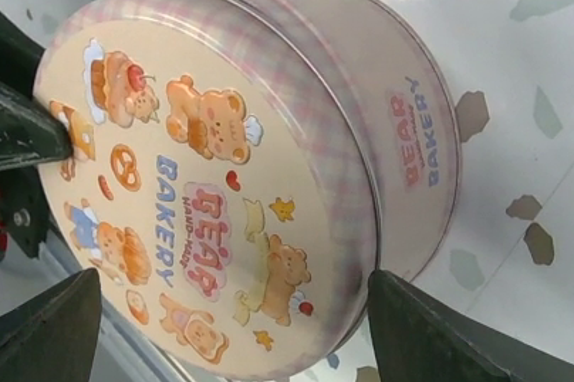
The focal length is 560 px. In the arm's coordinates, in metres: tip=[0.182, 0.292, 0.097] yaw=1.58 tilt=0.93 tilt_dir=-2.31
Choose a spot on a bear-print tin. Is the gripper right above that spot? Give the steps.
Bear-print tin: pixel (225, 193)
Where the gripper would land: (268, 270)
Gap right in the image ≈ -0.012 m
Gap up in the image ≈ 0.021 m
Image right, in the arm's axes = (cos(yaw), sin(yaw)) = (cos(1.58), sin(1.58)) = (-0.009, 1.000)
Image up, in the arm's axes = (-sin(yaw), cos(yaw)) = (-1.000, -0.009)
Move = gap right × image right + gap up × image up = -0.012 × (-0.009, 1.000) + 0.021 × (-1.000, -0.009) = (-0.021, -0.012) m
Goal = tip + move = (0.182, 0.292) + (-0.021, -0.012) = (0.161, 0.280) m
Length of the move = √((-0.021)² + (-0.012)²) = 0.024 m
Lined up (within 0.02 m)? 0.024 ≥ 0.02, so no
